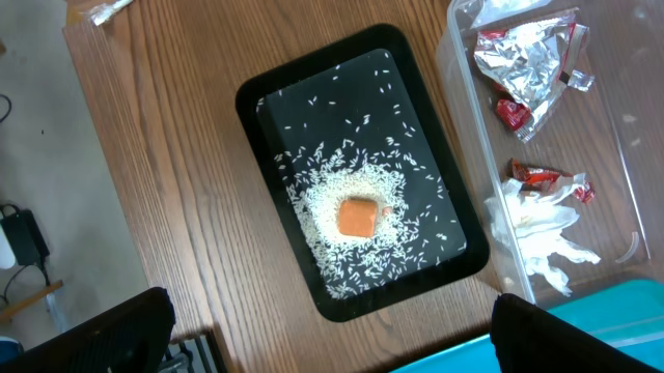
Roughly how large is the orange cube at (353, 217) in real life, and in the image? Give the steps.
Real span ≈ 3.8 cm
Edges: (340, 216), (376, 220)
Span in the image = √((376 − 340)² + (220 − 216)²) = 36 px
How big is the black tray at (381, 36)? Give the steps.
Real span ≈ 29.0 cm
Edges: (312, 53), (410, 296)
Span in the image = √((410 − 312)² + (296 − 53)²) = 262 px
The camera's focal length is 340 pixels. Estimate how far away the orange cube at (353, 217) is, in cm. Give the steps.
Distance = focal length × real span / span in the image = 340 × 3.8 / 36 = 35.9 cm
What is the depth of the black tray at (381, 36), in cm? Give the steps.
Distance = focal length × real span / span in the image = 340 × 29.0 / 262 = 37.6 cm
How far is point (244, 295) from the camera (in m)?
0.397
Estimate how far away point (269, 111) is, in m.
0.384
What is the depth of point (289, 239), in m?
0.379
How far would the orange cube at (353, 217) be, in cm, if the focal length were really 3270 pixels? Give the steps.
Distance = focal length × real span / span in the image = 3270 × 3.8 / 36 = 345.2 cm
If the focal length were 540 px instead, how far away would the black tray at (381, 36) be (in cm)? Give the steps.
Distance = focal length × real span / span in the image = 540 × 29.0 / 262 = 59.8 cm
